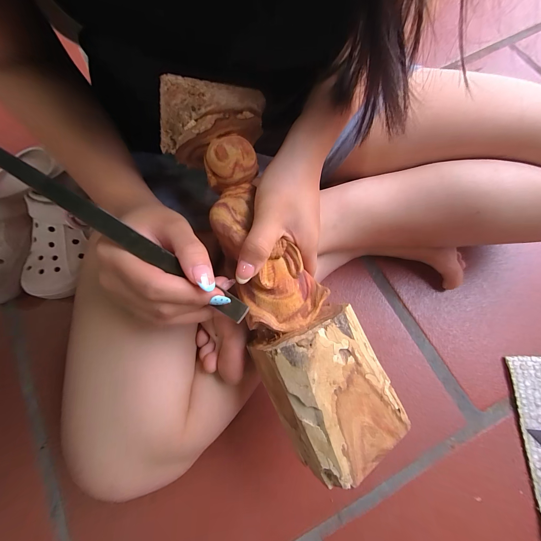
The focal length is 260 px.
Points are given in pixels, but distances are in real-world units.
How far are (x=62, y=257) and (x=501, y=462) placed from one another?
0.634 metres

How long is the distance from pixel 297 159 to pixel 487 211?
0.216 m

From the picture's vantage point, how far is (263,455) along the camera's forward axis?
0.351 meters

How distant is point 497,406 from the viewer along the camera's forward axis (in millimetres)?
351

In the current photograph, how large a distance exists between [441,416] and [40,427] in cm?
53.6

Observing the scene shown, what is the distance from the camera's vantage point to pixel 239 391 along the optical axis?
266 mm

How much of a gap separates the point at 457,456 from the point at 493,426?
62mm

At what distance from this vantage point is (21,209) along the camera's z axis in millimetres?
375

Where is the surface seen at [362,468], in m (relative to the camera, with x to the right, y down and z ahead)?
(0.067, 0.144, 0.192)

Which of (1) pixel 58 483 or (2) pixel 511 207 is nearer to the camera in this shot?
(2) pixel 511 207

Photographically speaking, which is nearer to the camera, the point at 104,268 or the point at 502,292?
the point at 104,268

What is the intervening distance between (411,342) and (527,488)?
0.214 m

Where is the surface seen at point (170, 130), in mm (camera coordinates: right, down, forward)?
(-76, -107, 200)

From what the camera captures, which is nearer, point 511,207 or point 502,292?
point 511,207

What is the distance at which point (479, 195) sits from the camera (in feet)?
0.880

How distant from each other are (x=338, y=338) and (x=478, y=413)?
30.5 cm

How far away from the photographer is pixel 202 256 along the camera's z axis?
0.175 metres

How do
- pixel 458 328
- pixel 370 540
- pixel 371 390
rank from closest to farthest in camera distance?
pixel 371 390 → pixel 370 540 → pixel 458 328

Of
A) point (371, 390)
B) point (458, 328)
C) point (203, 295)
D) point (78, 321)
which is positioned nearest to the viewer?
point (203, 295)

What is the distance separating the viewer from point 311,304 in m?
0.213

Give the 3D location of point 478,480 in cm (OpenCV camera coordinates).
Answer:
(26.0, 26.2, 32.8)

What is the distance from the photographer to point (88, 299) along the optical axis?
0.262m

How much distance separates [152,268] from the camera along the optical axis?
0.168m
